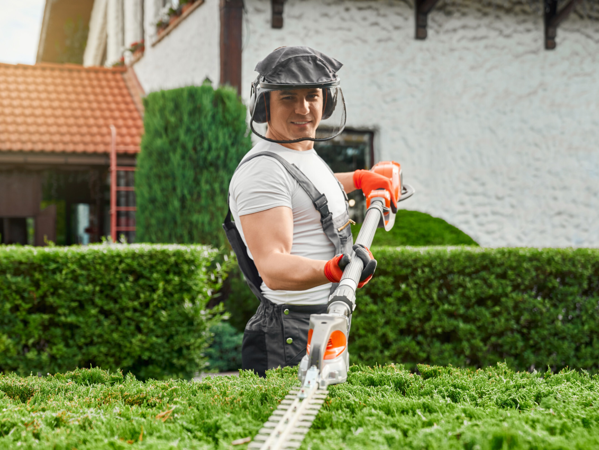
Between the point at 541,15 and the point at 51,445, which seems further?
the point at 541,15

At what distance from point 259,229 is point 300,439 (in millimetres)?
707

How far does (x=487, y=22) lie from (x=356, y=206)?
125 inches

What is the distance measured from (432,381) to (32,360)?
3.53m

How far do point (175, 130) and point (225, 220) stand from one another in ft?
14.5

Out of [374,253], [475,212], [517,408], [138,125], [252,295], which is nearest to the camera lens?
[517,408]

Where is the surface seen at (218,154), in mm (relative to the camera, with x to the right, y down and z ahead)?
(-919, -797, 6244)

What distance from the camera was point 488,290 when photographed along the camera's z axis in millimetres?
4515

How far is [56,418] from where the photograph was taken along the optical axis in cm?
166

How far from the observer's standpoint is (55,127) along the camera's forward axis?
28.4 ft

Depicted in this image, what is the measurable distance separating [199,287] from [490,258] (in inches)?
96.8

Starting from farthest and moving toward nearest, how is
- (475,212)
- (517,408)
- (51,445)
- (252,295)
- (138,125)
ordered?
(138,125)
(475,212)
(252,295)
(517,408)
(51,445)

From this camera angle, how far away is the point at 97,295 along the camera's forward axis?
14.6 feet

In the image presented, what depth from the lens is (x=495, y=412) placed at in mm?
1673

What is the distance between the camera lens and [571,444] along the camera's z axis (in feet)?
4.60

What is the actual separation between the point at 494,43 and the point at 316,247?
683 centimetres

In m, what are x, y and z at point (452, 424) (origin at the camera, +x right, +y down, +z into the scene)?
(0.43, 0.56, 1.54)

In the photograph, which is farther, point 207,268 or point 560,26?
point 560,26

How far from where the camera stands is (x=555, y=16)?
7782 mm

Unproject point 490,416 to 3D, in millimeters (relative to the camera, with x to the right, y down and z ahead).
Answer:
(572, 570, 1650)

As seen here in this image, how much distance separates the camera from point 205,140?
6.22 m

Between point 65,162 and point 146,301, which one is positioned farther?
point 65,162

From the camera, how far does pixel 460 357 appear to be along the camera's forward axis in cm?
455
